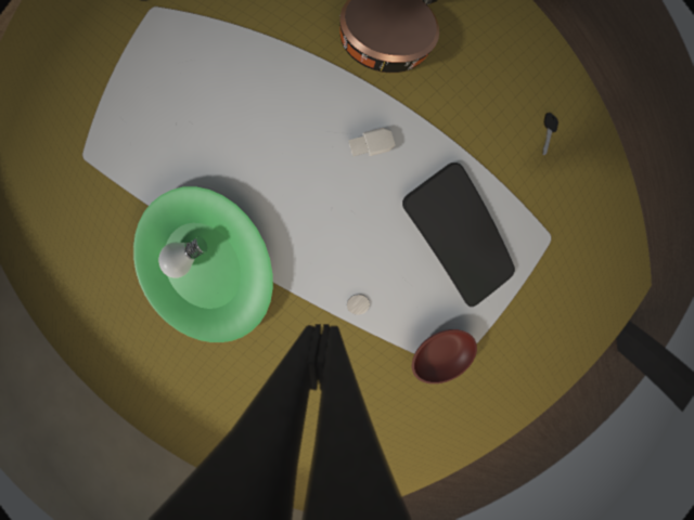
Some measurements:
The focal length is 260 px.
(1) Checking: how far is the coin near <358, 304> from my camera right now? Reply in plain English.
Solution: Its depth is about 10.4 in.
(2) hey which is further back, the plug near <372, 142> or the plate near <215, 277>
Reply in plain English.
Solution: The plate is deeper.
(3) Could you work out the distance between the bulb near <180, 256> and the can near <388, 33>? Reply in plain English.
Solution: roughly 10.4 in
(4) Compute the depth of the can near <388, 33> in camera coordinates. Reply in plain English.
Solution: 6.1 in from the camera.
